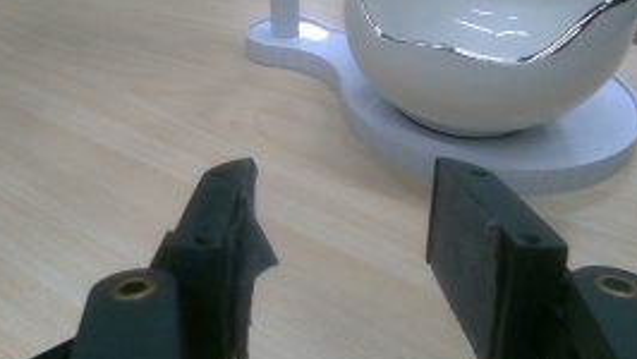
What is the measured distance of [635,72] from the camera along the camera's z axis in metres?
0.352

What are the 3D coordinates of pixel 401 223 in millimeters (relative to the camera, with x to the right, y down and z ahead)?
(36, 20, 235)

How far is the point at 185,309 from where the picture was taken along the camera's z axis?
0.073 metres

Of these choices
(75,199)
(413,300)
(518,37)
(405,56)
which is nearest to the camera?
(413,300)

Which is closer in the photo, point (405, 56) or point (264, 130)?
point (405, 56)

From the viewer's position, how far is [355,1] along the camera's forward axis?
241 mm

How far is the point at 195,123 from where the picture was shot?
0.977 ft

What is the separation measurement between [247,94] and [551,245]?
270 mm

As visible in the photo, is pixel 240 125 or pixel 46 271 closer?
pixel 46 271

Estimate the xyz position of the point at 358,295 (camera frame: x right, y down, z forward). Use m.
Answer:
(0.015, 0.045, 0.204)

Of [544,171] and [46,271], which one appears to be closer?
[46,271]

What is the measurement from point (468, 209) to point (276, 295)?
12.9 cm

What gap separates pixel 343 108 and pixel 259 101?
5.4 cm

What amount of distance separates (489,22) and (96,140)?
22.7 cm

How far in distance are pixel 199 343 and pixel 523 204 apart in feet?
0.177

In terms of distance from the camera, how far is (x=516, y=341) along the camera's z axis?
77 millimetres

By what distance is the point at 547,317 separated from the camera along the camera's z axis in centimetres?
7.5

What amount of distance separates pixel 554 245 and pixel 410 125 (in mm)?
203

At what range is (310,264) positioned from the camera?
0.707 feet

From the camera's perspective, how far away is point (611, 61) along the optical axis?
0.224 m

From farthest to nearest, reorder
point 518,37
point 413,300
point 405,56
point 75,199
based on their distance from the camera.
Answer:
point 518,37 > point 75,199 > point 405,56 > point 413,300

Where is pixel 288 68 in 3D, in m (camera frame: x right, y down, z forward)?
(-0.021, -0.076, 0.352)

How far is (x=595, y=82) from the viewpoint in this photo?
22.7 centimetres
